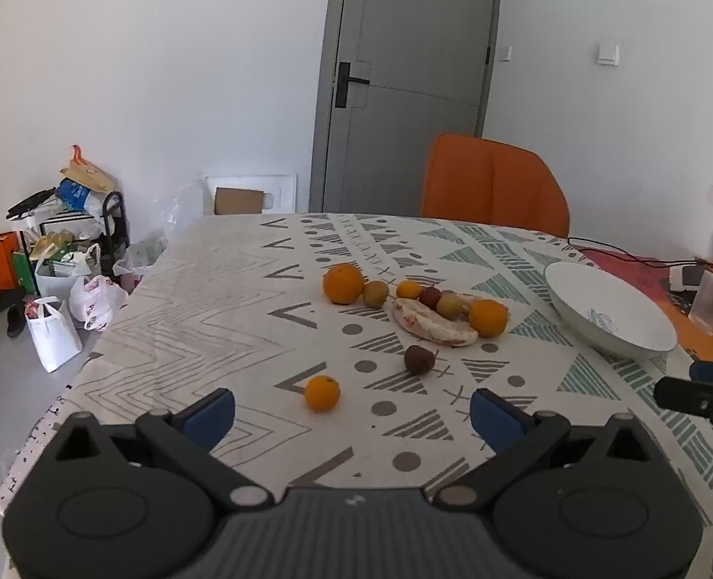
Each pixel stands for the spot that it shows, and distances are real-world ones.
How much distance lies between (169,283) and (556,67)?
1.57 metres

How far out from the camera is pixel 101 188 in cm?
135.1

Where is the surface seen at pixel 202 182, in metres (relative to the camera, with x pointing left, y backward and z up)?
(0.724, -1.532, 0.513)

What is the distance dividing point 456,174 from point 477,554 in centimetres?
89.5

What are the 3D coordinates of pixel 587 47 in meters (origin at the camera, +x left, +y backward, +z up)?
(-0.866, -0.897, 0.928)

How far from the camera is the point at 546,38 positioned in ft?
3.63

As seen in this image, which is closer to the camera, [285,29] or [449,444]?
[449,444]

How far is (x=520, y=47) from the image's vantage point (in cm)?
129.6

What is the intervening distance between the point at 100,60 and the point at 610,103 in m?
2.20

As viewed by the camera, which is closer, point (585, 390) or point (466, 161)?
point (585, 390)

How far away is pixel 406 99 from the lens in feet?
5.22

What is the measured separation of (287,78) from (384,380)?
63.90 inches

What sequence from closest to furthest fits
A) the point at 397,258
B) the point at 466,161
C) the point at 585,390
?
the point at 585,390
the point at 397,258
the point at 466,161

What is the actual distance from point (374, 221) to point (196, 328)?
369mm

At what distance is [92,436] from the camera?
63 millimetres

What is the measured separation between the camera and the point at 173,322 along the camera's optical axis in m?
0.30

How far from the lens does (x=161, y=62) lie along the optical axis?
125.6 cm

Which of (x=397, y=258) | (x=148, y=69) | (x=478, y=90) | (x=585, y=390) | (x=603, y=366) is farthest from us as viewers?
(x=478, y=90)

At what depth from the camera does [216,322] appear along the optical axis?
1.002ft

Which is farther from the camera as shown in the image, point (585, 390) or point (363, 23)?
point (363, 23)

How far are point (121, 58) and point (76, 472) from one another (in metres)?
1.96

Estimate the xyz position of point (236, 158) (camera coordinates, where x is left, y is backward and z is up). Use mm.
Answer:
(580, -1592, 642)

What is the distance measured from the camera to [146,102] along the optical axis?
1335 mm
